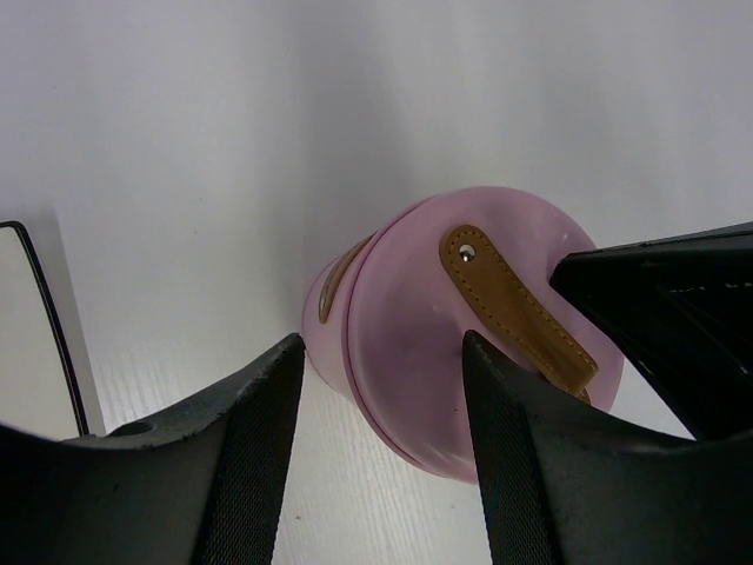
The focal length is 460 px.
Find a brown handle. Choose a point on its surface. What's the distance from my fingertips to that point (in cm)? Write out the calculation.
Where the fingertips would meet: pixel (377, 342), depth: about 14.9 cm
Brown handle: pixel (512, 306), depth: about 15.2 cm
Forward = object depth - fingertip depth = 15.2 - 14.9 = 0.3 cm
Right of the fingertips: about 4.4 cm
Down from the fingertips: about -1.1 cm
Total distance = sqrt(forward^2 + right^2 + down^2) = sqrt(0.3^2 + 4.4^2 + (-1.1)^2) = 4.5 cm
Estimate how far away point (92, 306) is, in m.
0.259
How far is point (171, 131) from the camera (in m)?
0.277
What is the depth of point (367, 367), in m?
0.144
